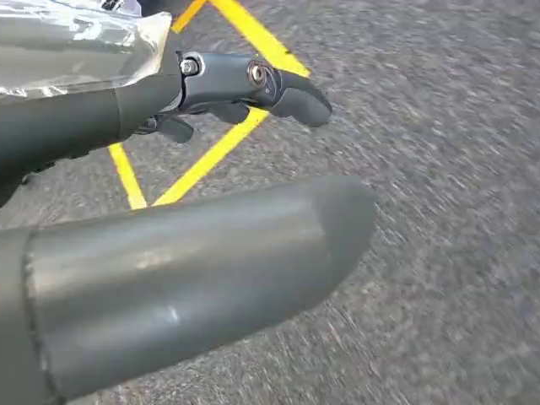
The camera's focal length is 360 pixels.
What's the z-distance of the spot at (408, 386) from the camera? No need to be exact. I'd say 57 centimetres.
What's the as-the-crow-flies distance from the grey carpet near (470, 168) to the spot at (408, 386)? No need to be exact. ~35 centimetres
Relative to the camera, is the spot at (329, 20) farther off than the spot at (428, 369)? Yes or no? yes
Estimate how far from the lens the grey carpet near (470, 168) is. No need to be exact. Close to 59 centimetres.
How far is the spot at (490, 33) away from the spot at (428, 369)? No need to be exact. roughly 54 centimetres
